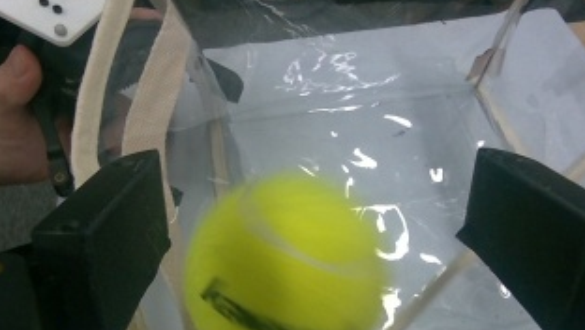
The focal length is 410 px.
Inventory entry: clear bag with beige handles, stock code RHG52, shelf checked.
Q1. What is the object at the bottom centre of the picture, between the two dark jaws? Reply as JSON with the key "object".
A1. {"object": "tennis ball"}

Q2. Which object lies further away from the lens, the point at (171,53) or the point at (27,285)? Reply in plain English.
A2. It's the point at (171,53).

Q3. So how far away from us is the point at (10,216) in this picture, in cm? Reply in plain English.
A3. About 109.0 cm from the camera.

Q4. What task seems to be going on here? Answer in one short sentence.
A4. A gripper seems to be putting a ball into a clear bag or taking it out.

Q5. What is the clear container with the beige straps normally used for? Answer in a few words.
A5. Carrying things

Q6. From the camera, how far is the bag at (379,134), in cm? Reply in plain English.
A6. That's 35.5 cm.

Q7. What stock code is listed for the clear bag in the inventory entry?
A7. RHG52

